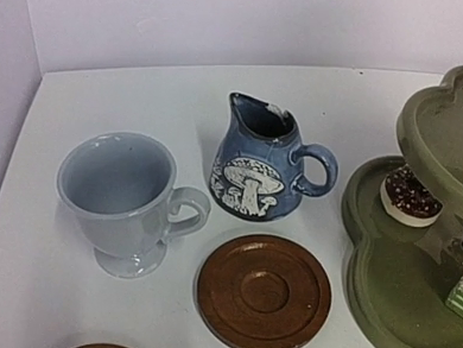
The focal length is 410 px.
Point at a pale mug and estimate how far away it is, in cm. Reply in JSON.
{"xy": [116, 178], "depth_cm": 32.4}
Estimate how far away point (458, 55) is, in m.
0.642
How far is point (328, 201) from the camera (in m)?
0.409
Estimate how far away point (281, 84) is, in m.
0.558
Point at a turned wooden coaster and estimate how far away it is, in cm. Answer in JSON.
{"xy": [265, 297], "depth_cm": 31.8}
